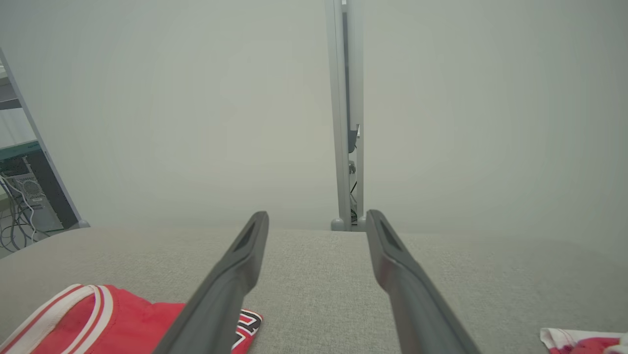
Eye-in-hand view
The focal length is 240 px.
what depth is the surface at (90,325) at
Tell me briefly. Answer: The surface at (90,325) sits about 21.8 centimeters away.
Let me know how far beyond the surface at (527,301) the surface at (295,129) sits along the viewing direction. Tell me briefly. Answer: by 39.2 centimeters
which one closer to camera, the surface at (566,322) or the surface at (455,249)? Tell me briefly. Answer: The surface at (566,322), by the look of it.
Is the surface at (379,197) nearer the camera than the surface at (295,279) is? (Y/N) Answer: N
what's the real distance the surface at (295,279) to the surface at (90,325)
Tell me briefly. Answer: Around 20.6 centimeters, point to point.
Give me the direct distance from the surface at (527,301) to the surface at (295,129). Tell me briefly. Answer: Just about 55.7 centimeters.
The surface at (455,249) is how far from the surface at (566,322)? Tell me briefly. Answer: roughly 13.9 centimeters
